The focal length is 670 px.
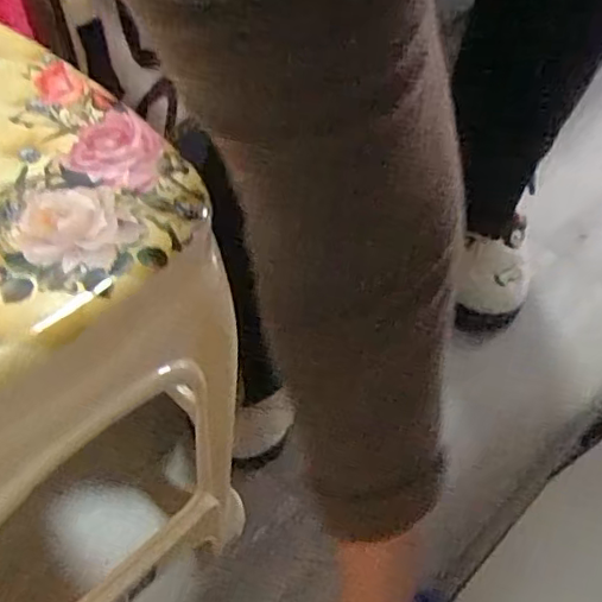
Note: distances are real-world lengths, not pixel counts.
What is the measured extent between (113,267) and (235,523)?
1.542 ft

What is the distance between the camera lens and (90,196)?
1.201 feet

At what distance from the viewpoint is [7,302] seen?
12.21 inches

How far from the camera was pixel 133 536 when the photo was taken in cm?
71.4

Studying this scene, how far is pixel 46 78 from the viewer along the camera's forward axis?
424 millimetres

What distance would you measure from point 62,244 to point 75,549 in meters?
0.463

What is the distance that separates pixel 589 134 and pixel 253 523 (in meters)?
1.004

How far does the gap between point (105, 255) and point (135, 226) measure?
2.6 cm

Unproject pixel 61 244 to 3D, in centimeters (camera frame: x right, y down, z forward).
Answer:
(-12.5, -2.9, 34.1)

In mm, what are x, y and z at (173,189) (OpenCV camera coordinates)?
(-74, -61, 384)

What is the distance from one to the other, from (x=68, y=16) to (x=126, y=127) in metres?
0.201

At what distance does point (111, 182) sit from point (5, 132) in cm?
7.5

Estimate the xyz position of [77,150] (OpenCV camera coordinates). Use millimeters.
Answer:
(-130, -85, 387)

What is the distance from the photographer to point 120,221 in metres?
0.359

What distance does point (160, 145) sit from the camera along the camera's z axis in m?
0.404

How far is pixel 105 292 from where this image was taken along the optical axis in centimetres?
32.5

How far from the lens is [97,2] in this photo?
564 mm

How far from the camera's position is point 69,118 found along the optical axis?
404 mm
